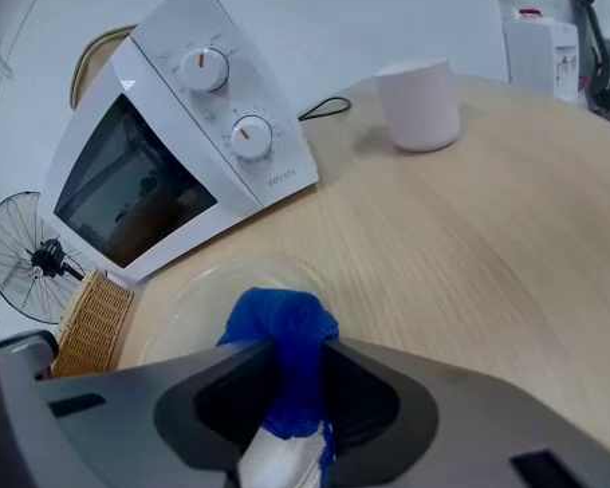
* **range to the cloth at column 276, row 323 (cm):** 10.8
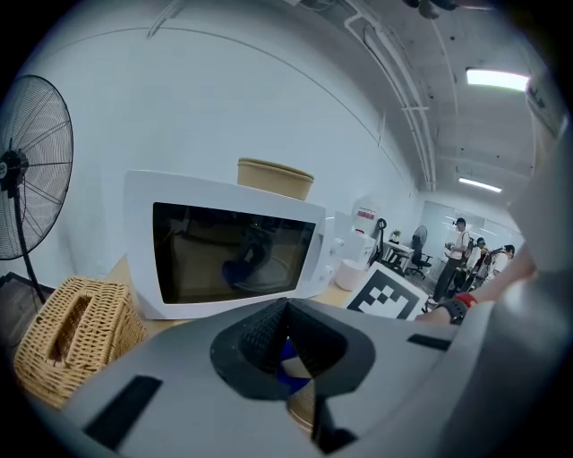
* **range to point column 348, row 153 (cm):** 127.7
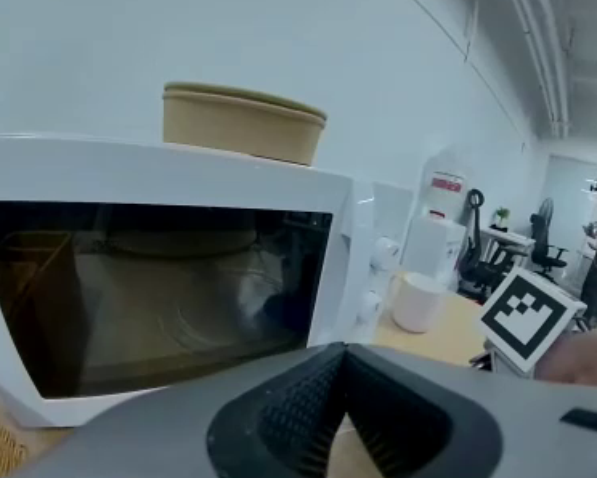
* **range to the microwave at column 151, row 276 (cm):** 17.0
